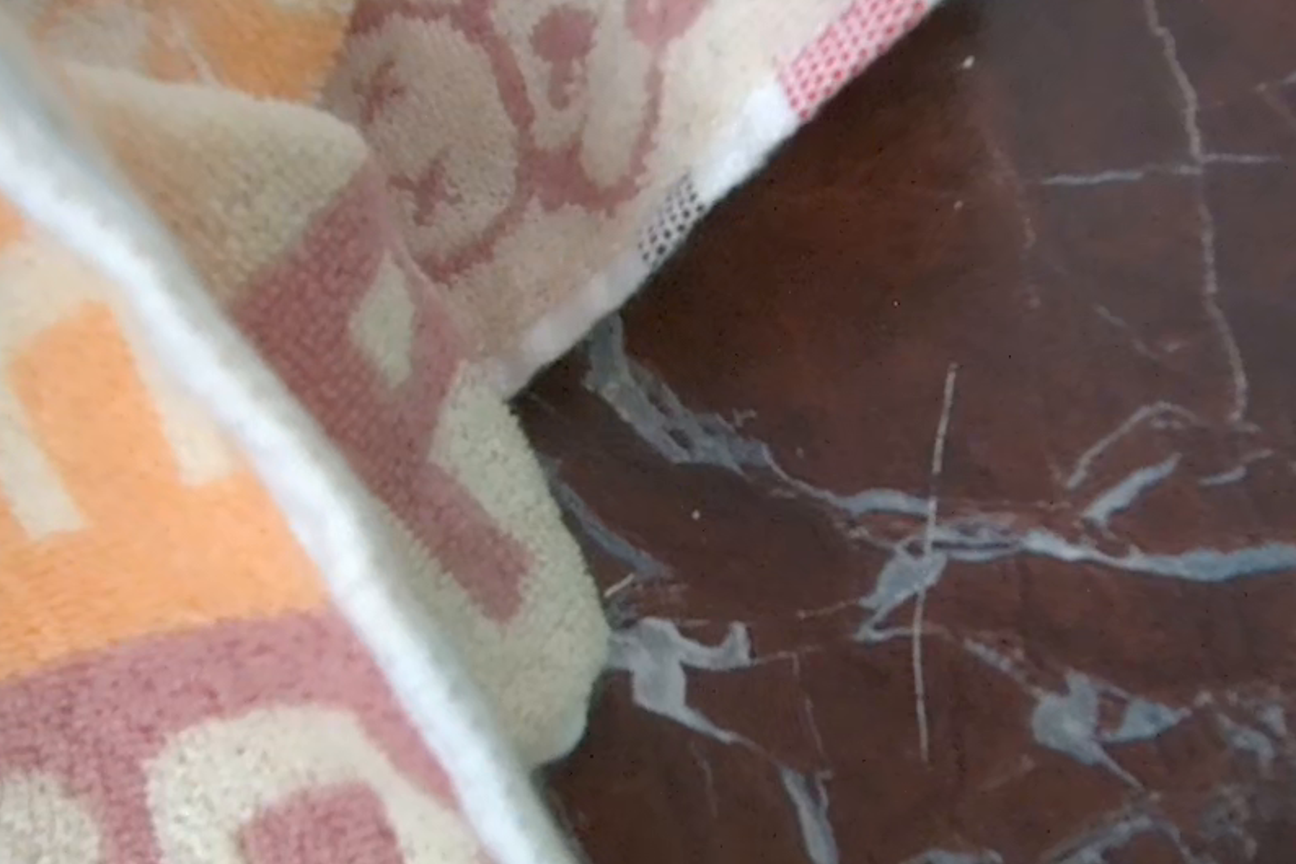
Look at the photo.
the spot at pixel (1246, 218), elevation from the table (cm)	0.0
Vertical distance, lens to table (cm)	13.6
